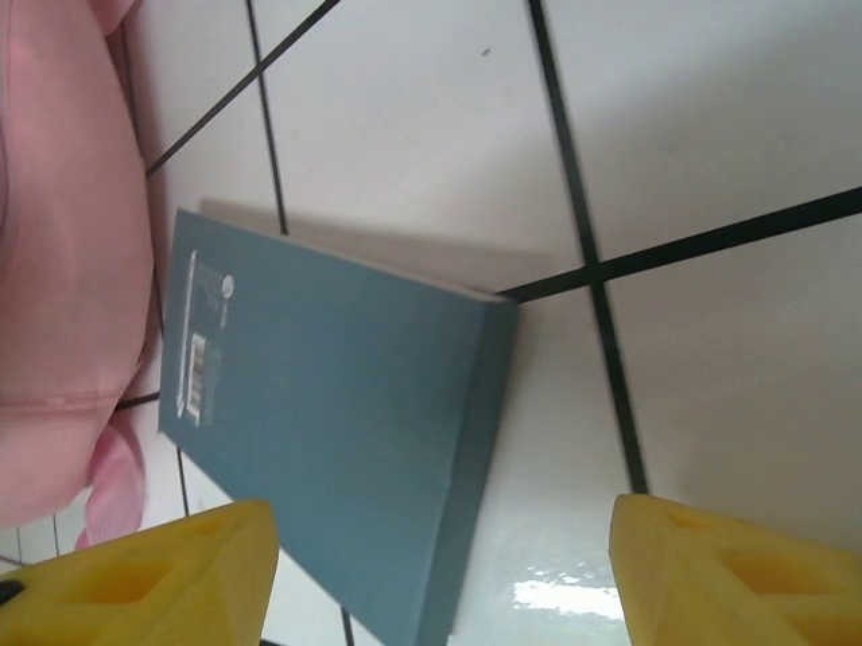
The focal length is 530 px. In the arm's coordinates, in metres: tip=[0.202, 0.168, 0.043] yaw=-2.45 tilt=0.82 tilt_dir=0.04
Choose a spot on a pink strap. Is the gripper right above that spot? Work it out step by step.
Pink strap: pixel (115, 505)
Where the gripper would land: (538, 481)
Error right in the picture ~ -0.232 m
Error up in the picture ~ -0.050 m
Picture right, in the arm's axes = (cos(yaw), sin(yaw)) = (cos(-2.45), sin(-2.45)) = (-0.770, -0.638)
Picture up, in the arm's axes = (-sin(yaw), cos(yaw)) = (0.638, -0.770)
Move = error right * picture right + error up * picture up = -0.232 * (-0.770, -0.638) + (-0.050) * (0.638, -0.770) = (0.147, 0.187) m
New position = tip + move = (0.202, 0.168) + (0.147, 0.187) = (0.349, 0.355) m
Length of the move = sqrt(0.147**2 + 0.187**2) = 0.238 m
Lined up (within 0.02 m)? 0.238 >= 0.02, so no
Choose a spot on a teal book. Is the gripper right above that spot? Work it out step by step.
Teal book: pixel (333, 384)
Where the gripper would land: (538, 481)
Error right in the picture ~ -0.054 m
Error up in the picture ~ 0.020 m
Picture right, in the arm's axes = (cos(yaw), sin(yaw)) = (cos(-2.45), sin(-2.45)) = (-0.770, -0.638)
Picture up, in the arm's axes = (-sin(yaw), cos(yaw)) = (0.638, -0.770)
Move = error right * picture right + error up * picture up = -0.054 * (-0.770, -0.638) + 0.020 * (0.638, -0.770) = (0.054, 0.019) m
New position = tip + move = (0.202, 0.168) + (0.054, 0.019) = (0.256, 0.187) m
Length of the move = sqrt(0.054**2 + 0.019**2) = 0.057 m
Lined up (within 0.02 m)? 0.057 >= 0.02, so no
